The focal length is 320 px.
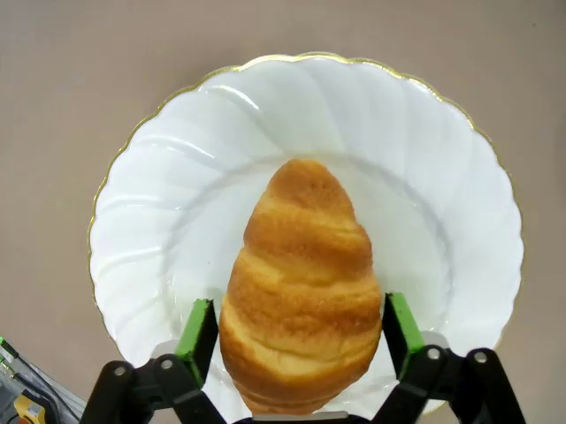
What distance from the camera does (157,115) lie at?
118 mm

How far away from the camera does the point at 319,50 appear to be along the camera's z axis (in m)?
0.119

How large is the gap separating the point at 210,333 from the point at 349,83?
116 millimetres

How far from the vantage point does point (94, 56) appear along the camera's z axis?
0.403ft

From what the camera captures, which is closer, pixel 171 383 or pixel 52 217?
pixel 171 383

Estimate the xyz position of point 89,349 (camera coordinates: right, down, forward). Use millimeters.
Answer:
(-137, 92, 182)

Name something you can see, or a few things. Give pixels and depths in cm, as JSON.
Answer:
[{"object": "round white plate", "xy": [178, 177], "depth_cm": 12.9}, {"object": "bread", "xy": [301, 292], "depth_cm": 10.8}]

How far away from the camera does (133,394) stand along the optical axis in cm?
8.4

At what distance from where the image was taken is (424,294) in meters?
0.141

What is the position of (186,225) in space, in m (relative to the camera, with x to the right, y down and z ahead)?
(-0.043, 0.003, 0.137)

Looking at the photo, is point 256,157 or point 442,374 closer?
point 442,374

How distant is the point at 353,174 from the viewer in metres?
0.126

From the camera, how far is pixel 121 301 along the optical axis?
150mm

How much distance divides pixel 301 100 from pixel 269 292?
7.2 centimetres

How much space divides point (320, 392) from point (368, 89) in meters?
0.118

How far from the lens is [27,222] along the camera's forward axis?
15.4 cm

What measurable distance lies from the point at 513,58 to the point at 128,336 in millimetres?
248

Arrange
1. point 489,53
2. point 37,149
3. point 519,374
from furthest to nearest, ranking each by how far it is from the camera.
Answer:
point 519,374 → point 37,149 → point 489,53
